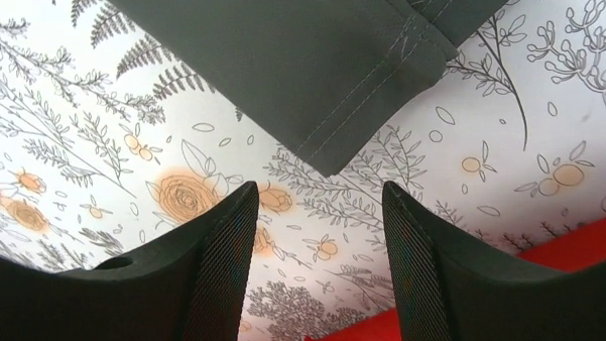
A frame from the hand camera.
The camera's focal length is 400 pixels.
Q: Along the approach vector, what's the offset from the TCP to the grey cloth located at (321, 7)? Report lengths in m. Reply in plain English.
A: In the gripper's forward direction, the gap from the tips to the grey cloth located at (321, 7) measures 0.064 m.
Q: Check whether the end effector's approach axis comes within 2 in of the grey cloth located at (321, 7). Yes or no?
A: Yes
